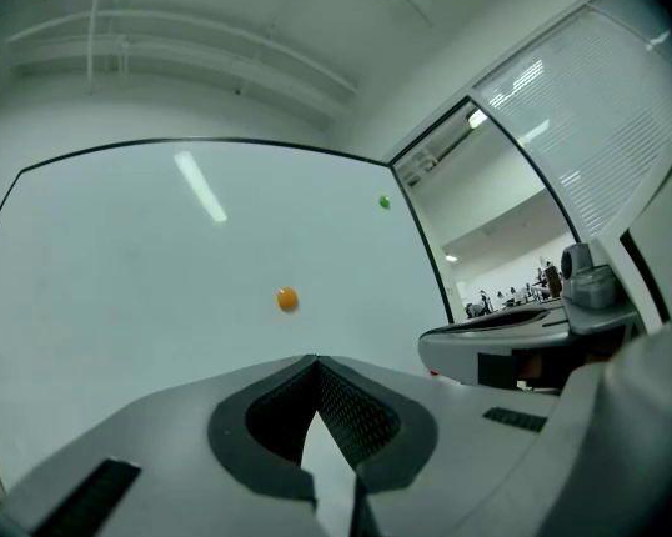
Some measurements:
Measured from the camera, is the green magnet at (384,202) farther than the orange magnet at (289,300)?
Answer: Yes
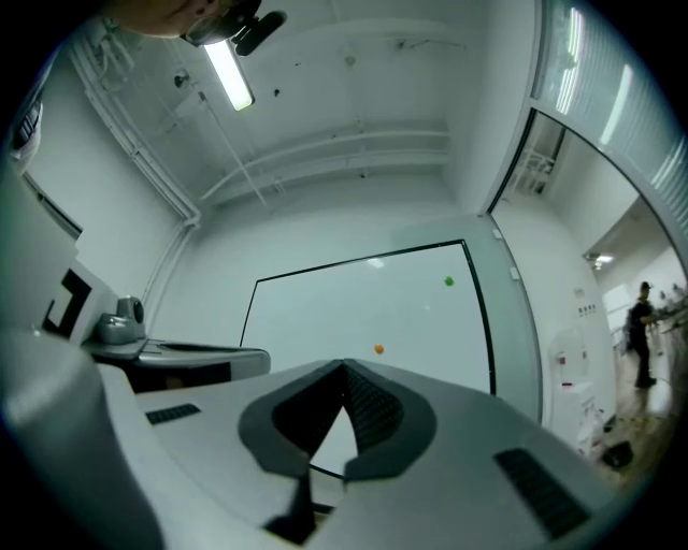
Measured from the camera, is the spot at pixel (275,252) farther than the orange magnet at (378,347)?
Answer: Yes
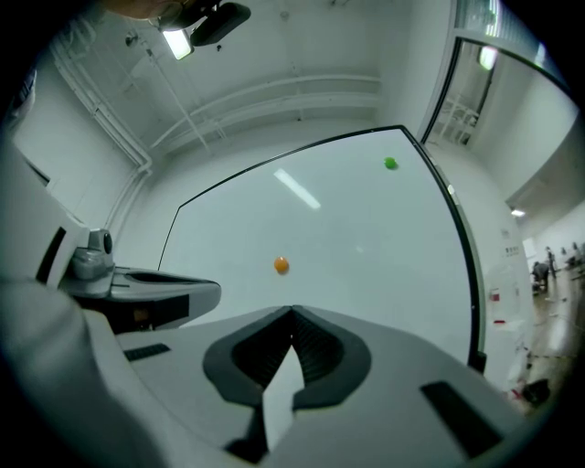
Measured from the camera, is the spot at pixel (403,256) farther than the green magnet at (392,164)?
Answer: No
